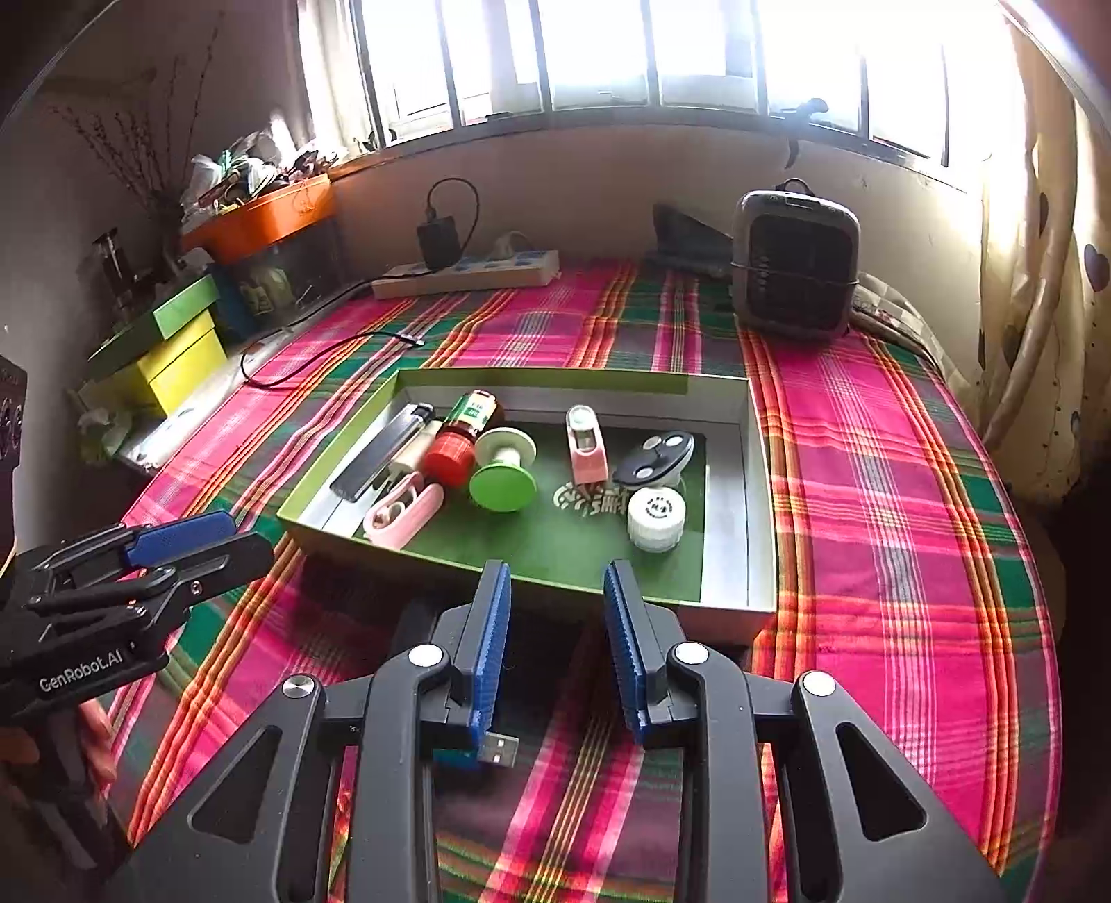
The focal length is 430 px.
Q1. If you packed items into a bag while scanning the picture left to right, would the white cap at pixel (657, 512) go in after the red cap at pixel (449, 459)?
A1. yes

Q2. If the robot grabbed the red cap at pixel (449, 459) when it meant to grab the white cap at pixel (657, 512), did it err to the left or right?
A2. left

